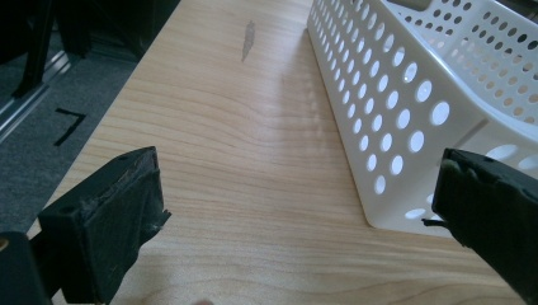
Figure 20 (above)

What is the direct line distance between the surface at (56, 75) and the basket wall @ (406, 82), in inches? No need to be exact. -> 52 inches
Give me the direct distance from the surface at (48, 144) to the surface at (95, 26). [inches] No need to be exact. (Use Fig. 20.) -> 25 inches
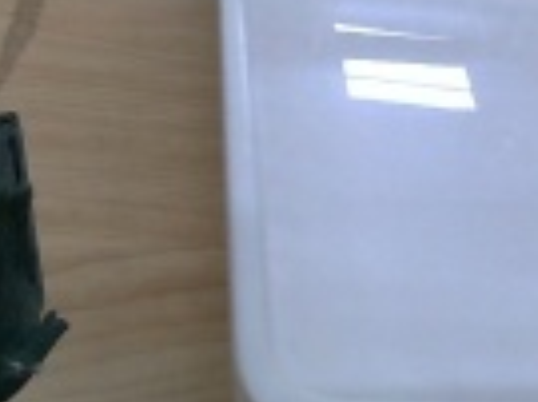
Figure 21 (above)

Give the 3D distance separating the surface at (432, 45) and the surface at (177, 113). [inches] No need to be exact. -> 4 inches
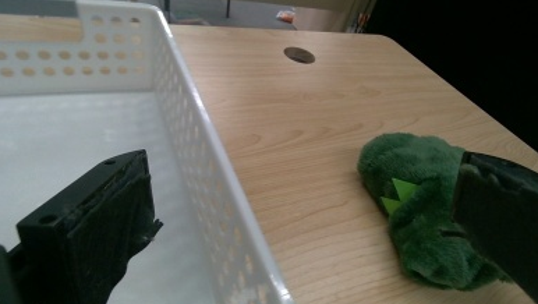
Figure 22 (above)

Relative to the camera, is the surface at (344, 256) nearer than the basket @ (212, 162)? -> No
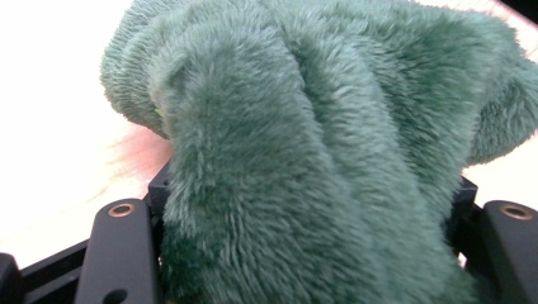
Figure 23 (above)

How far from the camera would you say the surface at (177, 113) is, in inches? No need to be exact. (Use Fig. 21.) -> 11 inches
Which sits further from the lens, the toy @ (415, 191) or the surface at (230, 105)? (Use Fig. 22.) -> The surface at (230, 105)
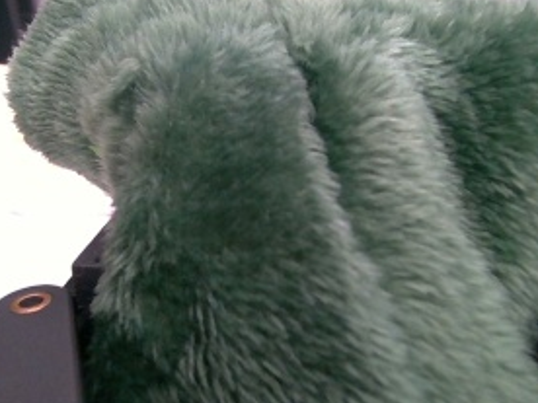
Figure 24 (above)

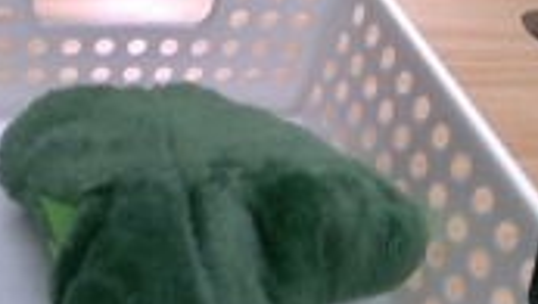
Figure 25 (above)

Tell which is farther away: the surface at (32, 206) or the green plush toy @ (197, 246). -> The surface at (32, 206)
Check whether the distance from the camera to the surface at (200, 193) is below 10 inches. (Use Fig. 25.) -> Yes
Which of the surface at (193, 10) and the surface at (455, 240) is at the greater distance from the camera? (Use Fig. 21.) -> The surface at (193, 10)
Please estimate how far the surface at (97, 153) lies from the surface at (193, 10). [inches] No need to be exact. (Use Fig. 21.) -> 3 inches
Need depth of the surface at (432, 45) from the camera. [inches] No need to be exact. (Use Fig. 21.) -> 13 inches
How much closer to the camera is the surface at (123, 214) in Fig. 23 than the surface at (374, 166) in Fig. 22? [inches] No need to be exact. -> 7 inches
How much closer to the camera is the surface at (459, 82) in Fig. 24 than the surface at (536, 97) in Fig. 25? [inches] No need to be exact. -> 14 inches
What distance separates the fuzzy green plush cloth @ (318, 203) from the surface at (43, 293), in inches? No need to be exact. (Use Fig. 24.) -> 2 inches
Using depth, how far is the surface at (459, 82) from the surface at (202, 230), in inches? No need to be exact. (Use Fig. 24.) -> 2 inches
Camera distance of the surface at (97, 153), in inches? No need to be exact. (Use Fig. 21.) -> 11 inches
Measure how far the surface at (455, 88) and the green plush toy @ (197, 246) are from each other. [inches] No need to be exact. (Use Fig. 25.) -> 5 inches
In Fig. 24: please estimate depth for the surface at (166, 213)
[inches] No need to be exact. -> 3 inches
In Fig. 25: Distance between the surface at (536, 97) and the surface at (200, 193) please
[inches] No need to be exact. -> 11 inches
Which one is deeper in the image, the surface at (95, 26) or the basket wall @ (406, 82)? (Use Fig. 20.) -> The surface at (95, 26)
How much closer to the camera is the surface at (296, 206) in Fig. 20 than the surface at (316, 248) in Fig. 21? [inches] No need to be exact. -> 4 inches
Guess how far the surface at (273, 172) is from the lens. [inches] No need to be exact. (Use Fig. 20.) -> 6 inches
